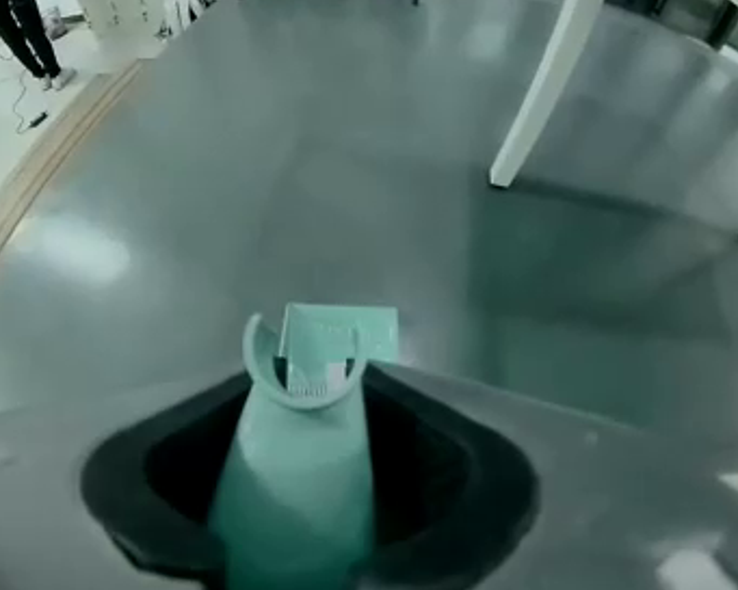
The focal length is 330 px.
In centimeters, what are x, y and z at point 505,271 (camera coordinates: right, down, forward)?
(32.7, -4.6, 78.4)

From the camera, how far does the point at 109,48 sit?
4.557ft

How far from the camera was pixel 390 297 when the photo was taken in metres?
0.74

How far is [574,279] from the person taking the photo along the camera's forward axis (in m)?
0.79

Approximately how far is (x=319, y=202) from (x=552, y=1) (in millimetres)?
2016

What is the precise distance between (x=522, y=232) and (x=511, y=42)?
3.309 ft

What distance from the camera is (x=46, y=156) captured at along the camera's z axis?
0.93 meters

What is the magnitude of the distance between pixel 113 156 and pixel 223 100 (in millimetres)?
439

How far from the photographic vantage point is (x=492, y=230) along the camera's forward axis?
81.5cm

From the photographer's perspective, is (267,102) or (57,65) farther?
(57,65)

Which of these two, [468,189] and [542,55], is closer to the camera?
[468,189]

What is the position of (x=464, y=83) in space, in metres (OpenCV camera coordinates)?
(0.371, -0.730, 1.002)

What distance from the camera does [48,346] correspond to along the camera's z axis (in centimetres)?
63.3

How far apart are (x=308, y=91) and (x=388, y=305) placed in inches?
30.27

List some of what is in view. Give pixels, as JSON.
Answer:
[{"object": "green handle", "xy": [284, 506]}, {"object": "pan", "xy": [338, 338]}]

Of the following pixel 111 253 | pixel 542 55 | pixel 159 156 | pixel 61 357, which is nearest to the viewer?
pixel 61 357

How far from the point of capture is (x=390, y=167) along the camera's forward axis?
0.85 meters

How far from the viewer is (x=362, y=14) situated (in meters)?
1.15
